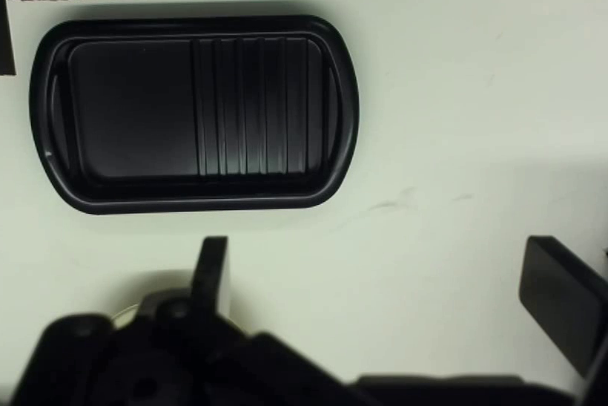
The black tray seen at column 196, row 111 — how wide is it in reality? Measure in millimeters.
Close to 150 millimeters.

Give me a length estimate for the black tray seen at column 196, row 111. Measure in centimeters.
Around 25.5 centimeters, longest side.

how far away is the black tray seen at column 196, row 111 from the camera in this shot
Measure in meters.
0.443 meters.

